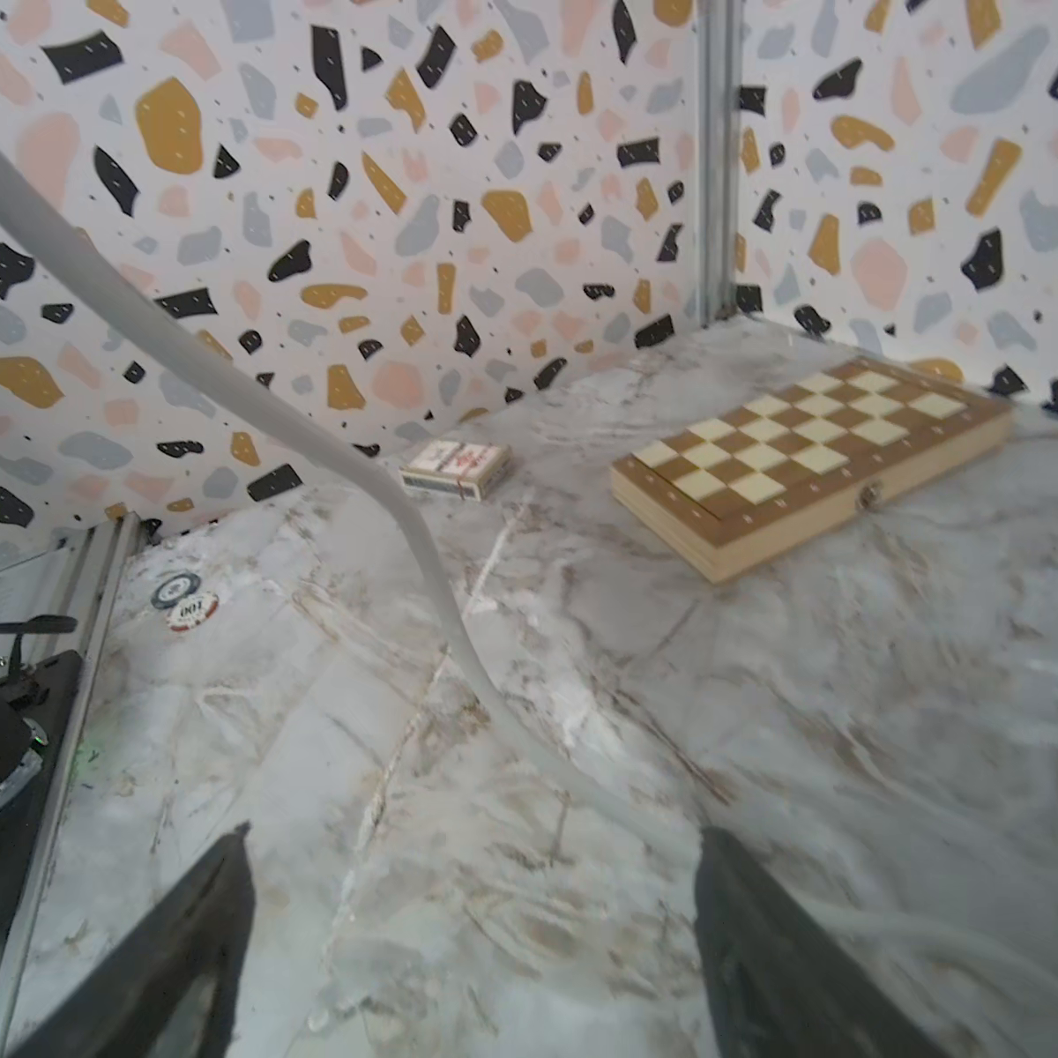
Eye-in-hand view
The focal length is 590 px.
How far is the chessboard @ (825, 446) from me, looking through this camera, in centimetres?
40.5
